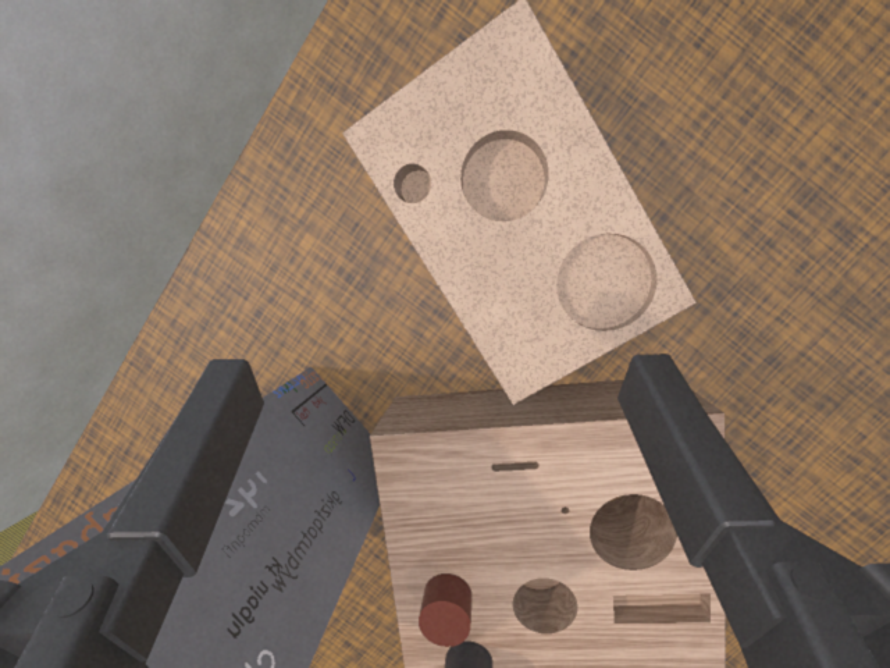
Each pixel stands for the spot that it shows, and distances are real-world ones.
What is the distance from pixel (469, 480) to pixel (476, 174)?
About 7 inches.
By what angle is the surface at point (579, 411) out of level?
About 90°.
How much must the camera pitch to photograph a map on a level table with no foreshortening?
About 12°.
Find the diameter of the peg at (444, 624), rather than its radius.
About 1 inch.
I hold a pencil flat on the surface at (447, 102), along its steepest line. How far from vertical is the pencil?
About 90°.
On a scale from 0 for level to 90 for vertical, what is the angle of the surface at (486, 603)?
About 0°.
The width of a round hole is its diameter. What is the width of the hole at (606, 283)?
About 2 inches.
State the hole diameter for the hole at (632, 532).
About 2 inches.
